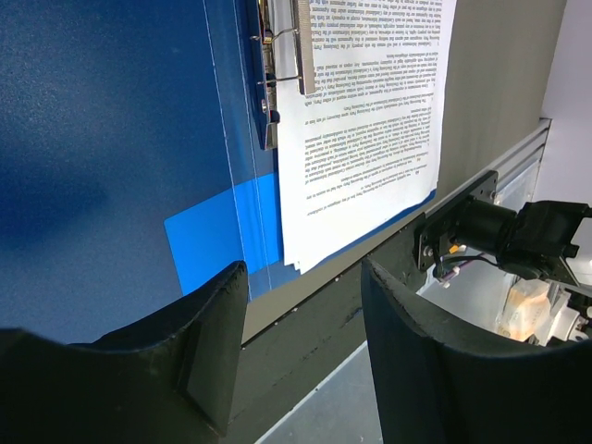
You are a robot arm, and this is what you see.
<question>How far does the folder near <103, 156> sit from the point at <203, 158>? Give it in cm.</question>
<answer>5.3 cm.</answer>
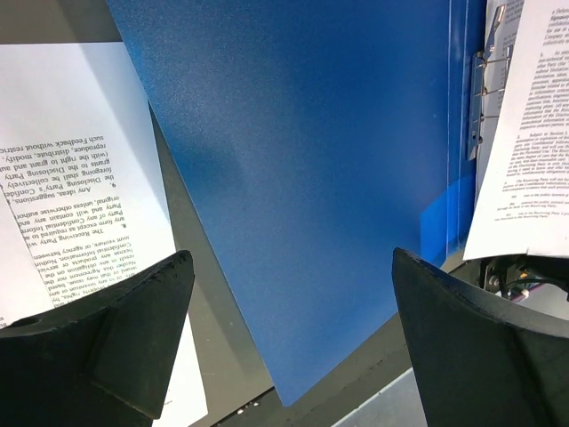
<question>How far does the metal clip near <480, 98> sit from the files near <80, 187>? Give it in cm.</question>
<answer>31.5 cm.</answer>
